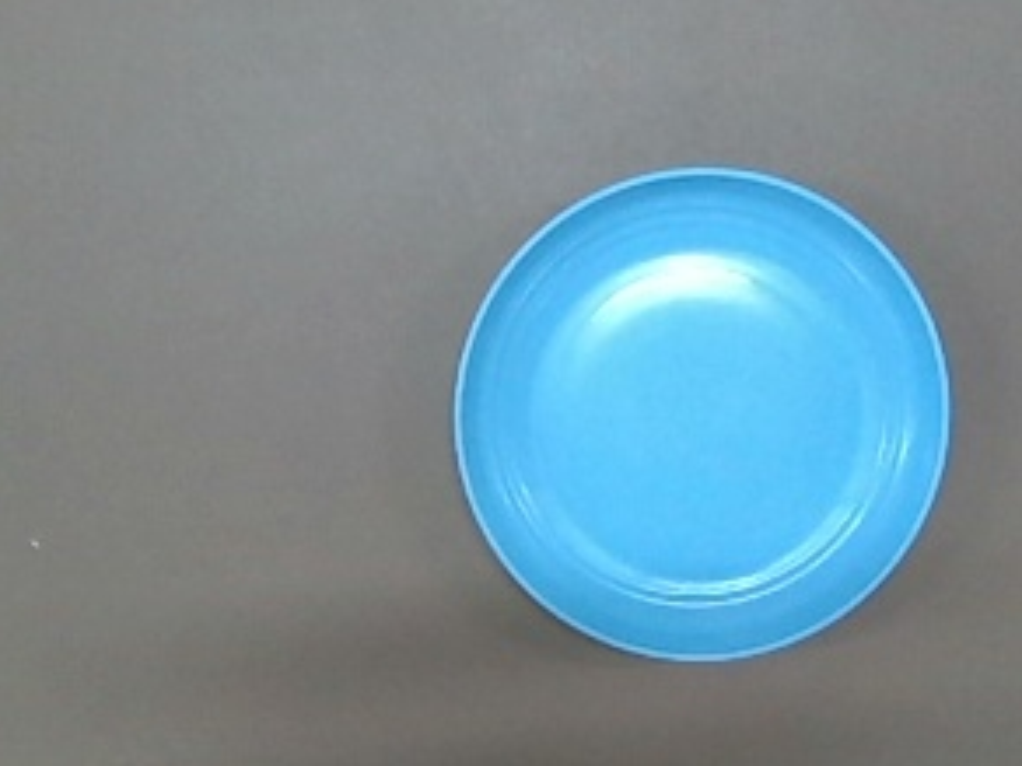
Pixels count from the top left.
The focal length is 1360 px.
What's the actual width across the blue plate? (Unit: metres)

approx. 0.199 metres

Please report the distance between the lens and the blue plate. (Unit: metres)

approx. 0.557 metres

